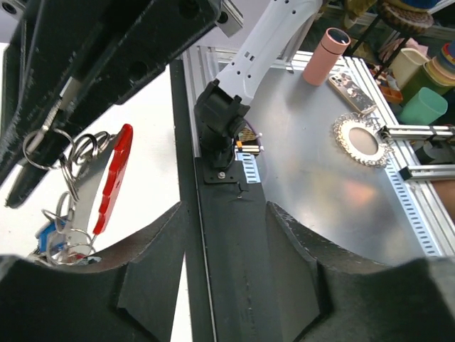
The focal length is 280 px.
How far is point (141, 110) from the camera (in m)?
0.582
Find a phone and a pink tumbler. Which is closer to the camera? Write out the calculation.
Phone: pixel (343, 83), depth ≈ 78.7 cm
Pink tumbler: pixel (335, 40), depth ≈ 68.8 cm
Compare the depths: 68.8 < 78.7
Closer: pink tumbler
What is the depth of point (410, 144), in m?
0.751
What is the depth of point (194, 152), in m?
0.564
